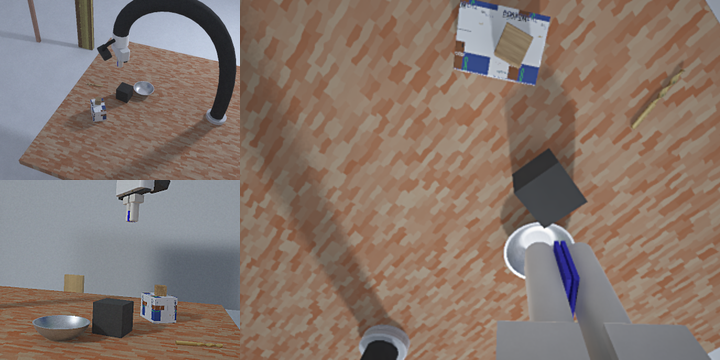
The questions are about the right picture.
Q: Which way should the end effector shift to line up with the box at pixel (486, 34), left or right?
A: Left.
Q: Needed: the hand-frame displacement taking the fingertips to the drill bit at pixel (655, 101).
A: Right by 16.4 centimetres, up by 5.6 centimetres and forward by 22.8 centimetres.
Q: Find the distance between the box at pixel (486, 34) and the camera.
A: 22.3 centimetres.
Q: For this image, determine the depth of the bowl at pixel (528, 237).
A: 37.6 centimetres.
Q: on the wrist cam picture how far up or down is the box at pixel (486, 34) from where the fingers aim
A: Up by 11.9 centimetres.
